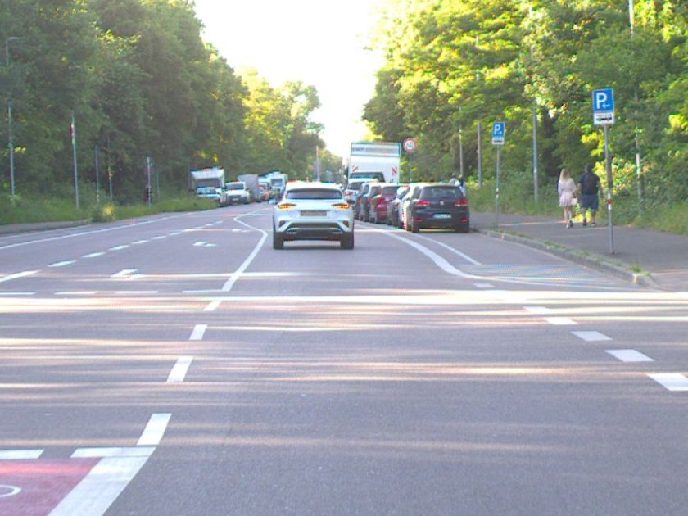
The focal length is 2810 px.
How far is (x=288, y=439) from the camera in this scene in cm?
1583

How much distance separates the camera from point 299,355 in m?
23.0

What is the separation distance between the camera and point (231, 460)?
14687 millimetres

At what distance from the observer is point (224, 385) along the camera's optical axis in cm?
1989

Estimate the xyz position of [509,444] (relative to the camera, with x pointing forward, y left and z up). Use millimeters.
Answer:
(15499, -913, -1021)

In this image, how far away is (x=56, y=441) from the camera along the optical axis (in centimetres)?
1585

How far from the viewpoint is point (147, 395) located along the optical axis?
19.2 metres

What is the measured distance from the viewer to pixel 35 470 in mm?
14418

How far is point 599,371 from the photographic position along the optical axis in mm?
20570

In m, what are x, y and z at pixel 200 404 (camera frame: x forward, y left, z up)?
(18.33, 0.94, -0.95)

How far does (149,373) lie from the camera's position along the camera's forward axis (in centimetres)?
2112
